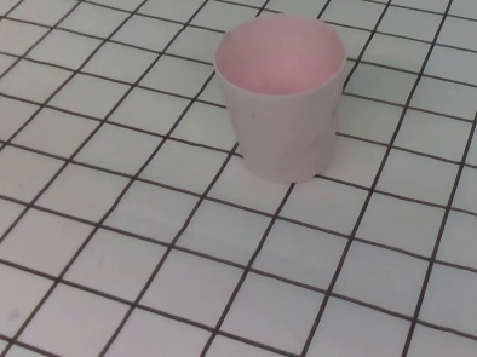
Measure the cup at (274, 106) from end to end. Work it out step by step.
Real size ≈ 10.2 cm
Edge pixels: (266, 178), (285, 16)
Size in pixels = sqrt((285 - 266)^2 + (178 - 16)^2) = 163 px
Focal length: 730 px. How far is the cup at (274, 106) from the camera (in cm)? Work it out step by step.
Distance = focal length * real size / size in pixels = 730 * 10.2 / 163 = 45.7 cm
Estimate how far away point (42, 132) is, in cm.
48.7
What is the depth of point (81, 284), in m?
0.400
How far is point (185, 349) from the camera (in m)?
0.371
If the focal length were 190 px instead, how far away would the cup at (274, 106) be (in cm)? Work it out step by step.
Distance = focal length * real size / size in pixels = 190 * 10.2 / 163 = 11.9 cm
